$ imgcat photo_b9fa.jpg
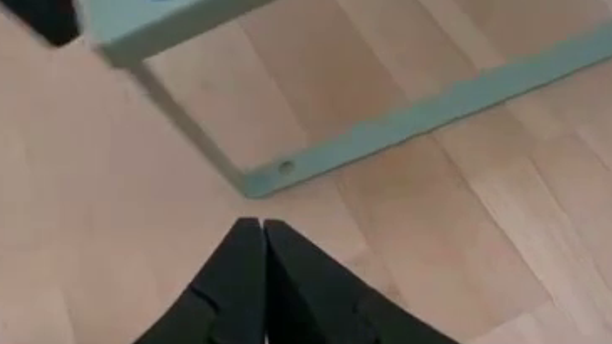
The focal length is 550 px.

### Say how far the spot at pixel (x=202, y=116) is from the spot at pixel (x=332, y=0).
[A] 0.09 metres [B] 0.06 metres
[A]

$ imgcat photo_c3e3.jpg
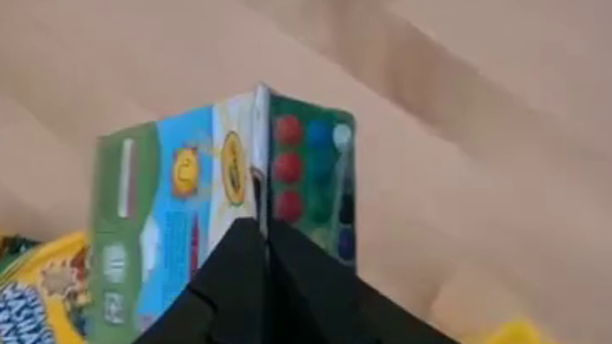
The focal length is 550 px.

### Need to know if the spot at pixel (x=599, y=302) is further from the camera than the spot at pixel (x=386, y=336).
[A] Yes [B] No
[A]

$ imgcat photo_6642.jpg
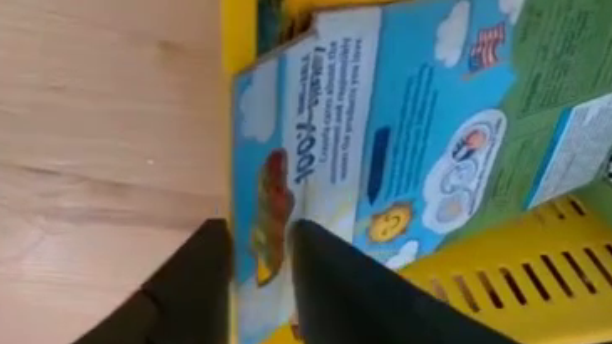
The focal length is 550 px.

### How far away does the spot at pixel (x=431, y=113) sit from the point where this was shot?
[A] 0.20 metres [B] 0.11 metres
[B]

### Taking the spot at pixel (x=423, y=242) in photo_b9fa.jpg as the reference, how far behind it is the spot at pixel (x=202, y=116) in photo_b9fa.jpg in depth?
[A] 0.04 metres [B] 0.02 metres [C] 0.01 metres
[A]

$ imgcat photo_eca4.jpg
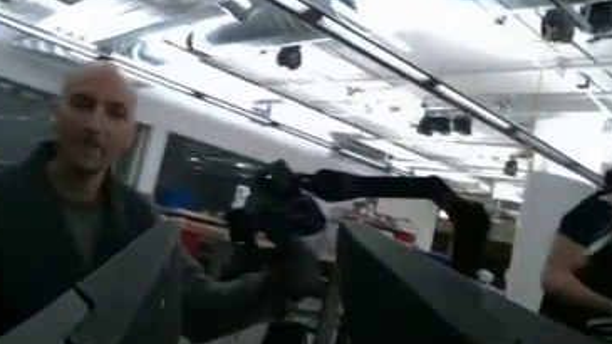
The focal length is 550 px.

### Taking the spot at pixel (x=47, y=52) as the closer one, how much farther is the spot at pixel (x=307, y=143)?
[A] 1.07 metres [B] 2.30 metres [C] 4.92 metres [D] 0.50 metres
[A]

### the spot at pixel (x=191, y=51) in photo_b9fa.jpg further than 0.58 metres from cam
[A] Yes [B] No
[B]

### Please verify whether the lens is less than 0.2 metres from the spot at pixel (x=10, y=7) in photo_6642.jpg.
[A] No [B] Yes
[B]

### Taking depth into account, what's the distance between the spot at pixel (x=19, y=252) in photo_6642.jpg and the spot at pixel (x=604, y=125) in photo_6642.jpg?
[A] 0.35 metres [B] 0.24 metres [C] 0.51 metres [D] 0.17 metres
[D]

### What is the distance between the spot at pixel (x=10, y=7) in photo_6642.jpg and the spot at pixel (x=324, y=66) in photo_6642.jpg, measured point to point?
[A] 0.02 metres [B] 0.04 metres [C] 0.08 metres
[C]

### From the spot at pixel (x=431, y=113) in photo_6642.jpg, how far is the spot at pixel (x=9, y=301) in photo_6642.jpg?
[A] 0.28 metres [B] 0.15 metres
[B]

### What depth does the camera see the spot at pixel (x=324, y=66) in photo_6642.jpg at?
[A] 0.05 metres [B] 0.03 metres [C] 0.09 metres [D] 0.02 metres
[C]

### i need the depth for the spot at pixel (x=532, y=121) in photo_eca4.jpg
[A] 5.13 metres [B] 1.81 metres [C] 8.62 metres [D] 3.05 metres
[A]

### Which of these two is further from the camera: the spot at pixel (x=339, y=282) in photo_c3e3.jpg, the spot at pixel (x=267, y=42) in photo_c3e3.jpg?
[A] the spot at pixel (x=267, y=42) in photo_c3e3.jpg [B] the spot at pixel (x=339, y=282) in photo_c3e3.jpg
[A]

